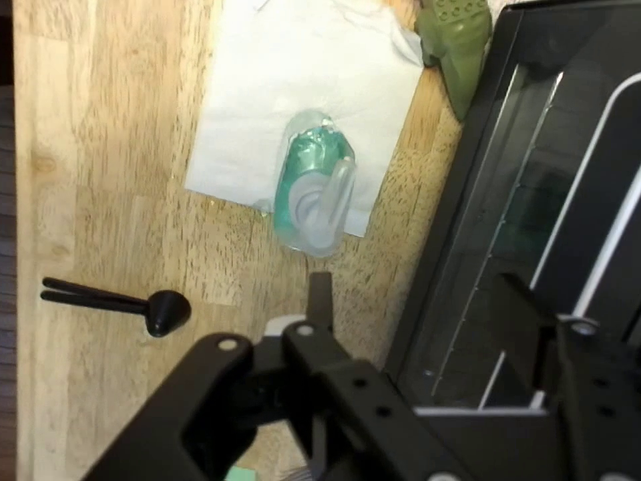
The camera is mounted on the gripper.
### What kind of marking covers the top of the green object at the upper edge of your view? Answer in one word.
Dots

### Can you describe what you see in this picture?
A clear bottle of teal liquid lies on a white paper napkin on a wooden surface, with a small black scoop-like object, a green object and a dark appliance-like object with a glossy panel nearby, and black gripper parts in the foreground.

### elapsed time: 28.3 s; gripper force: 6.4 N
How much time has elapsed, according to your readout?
28.3 seconds

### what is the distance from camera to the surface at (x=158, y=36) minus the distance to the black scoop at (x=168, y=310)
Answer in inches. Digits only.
-2.1

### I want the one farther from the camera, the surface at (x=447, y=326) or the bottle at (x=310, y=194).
surface at (x=447, y=326)

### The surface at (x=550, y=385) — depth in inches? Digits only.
5.1

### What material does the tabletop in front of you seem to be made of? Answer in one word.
Wood

